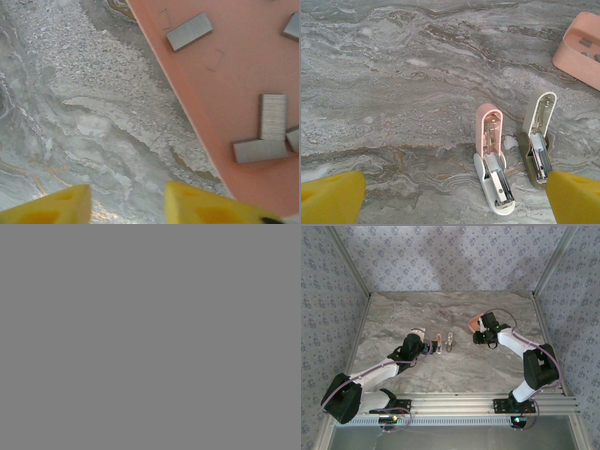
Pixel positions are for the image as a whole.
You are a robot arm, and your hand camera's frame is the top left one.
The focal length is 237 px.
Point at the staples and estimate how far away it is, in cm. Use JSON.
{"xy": [189, 31], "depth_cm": 14.0}
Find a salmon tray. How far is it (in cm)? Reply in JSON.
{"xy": [245, 61], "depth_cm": 13.7}
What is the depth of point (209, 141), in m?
0.141
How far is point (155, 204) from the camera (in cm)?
15.6
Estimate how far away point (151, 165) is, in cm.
15.5
